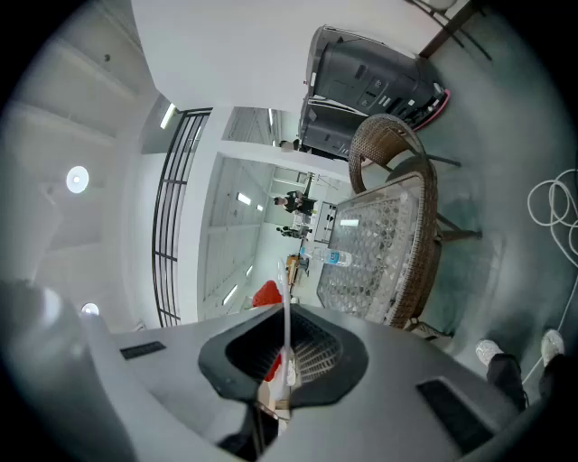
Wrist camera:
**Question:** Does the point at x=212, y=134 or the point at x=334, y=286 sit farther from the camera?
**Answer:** the point at x=212, y=134

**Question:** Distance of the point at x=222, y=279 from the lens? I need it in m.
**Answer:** 3.72 m

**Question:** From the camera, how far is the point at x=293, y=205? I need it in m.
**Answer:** 2.80 m

